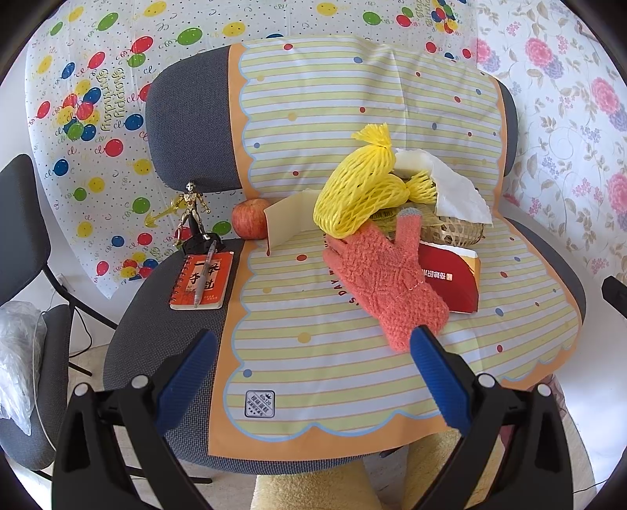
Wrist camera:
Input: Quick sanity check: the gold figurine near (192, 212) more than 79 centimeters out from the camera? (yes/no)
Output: no
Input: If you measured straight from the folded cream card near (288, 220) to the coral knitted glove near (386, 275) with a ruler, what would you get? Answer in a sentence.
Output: The folded cream card near (288, 220) and the coral knitted glove near (386, 275) sit about 19.2 centimeters from each other.
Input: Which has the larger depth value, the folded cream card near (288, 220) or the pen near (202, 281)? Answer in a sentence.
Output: Looking at the folded cream card near (288, 220) and the pen near (202, 281), the one further back is the folded cream card.
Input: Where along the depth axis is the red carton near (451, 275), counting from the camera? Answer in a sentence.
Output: The red carton near (451, 275) sits 25.1 centimeters from the camera.
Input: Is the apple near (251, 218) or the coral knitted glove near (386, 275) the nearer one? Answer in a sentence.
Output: For the apple near (251, 218) versus the coral knitted glove near (386, 275), closer to the camera is the coral knitted glove.
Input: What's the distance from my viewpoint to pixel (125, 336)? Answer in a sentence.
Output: The distance between the lens and pixel (125, 336) is 24.2 centimeters.
